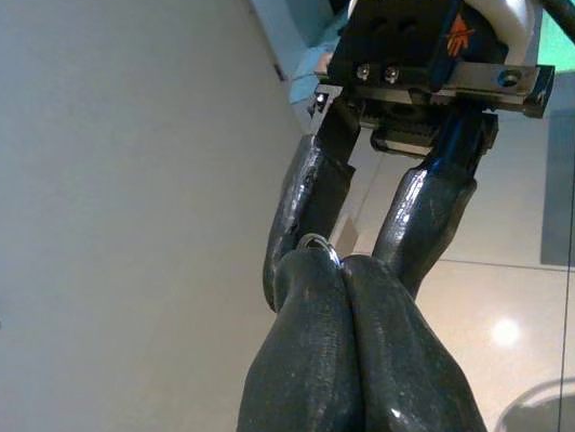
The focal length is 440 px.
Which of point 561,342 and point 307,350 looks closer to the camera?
point 307,350

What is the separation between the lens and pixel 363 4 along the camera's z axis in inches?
5.92

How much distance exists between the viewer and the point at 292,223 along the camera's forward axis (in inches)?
6.10

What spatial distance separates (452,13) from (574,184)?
98.0 cm

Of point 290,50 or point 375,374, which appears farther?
point 290,50

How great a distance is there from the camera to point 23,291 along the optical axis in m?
0.483

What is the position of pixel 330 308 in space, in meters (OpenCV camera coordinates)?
(0.007, 0.015, 0.071)

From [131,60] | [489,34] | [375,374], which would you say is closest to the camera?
[375,374]

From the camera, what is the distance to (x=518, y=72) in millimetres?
124

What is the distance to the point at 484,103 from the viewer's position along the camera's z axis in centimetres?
13.8

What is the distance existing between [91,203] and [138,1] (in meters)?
0.276

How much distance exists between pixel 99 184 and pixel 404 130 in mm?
483

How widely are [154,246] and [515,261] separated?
726 mm

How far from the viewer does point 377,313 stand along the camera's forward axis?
0.069m

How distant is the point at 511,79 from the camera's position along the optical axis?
0.127 metres

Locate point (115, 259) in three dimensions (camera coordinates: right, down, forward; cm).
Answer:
(-22.4, 5.7, 58.0)

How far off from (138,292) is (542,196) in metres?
0.848

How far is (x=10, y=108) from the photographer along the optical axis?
469mm

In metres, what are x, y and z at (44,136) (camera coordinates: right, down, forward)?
(-0.270, -0.088, 0.500)

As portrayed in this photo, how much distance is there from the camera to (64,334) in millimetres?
523

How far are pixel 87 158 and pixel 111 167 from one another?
36 mm

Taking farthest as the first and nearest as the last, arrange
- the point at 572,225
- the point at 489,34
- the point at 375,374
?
the point at 572,225 → the point at 489,34 → the point at 375,374
